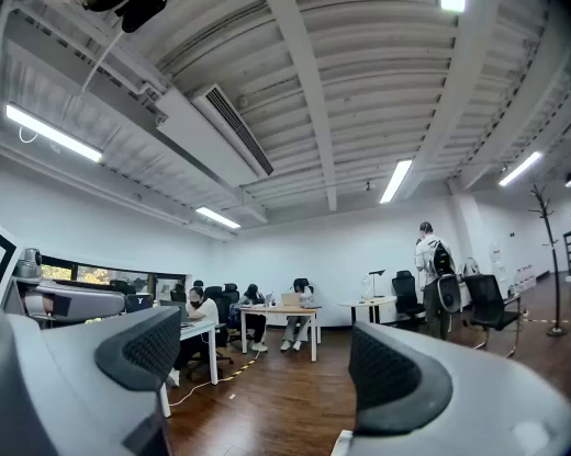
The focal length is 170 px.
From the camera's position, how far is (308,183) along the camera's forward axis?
3147 mm

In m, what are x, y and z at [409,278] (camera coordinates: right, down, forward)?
(2.476, 0.981, 2.883)

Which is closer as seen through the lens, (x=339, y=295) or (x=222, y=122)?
(x=222, y=122)

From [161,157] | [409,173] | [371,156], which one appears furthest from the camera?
[409,173]

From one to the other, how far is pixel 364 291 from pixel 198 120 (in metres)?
3.841

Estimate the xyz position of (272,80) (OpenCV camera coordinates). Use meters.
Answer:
(-0.075, -1.372, 1.247)

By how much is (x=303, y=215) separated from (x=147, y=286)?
3.856 m

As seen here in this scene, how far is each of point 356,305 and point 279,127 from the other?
2593 millimetres

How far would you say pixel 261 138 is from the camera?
1948mm

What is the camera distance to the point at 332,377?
146.2cm

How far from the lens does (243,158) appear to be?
190.7cm

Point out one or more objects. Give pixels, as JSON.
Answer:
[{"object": "dustpan", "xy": [339, 445]}]

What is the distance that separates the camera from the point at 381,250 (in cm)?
328.3

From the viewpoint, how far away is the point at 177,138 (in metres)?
1.347

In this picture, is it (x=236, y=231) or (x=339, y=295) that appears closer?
(x=339, y=295)

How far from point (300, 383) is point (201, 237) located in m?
4.065

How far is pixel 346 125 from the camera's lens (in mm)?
1862

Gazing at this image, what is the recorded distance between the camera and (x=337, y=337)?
274.0cm
